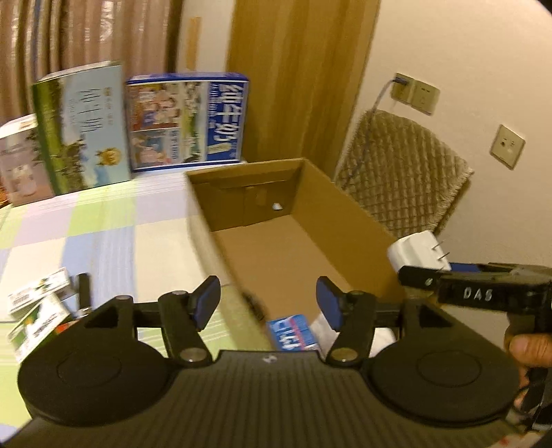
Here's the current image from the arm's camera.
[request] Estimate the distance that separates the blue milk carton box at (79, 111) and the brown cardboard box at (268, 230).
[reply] 453 millimetres.
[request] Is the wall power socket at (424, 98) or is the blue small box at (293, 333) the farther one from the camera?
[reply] The wall power socket.
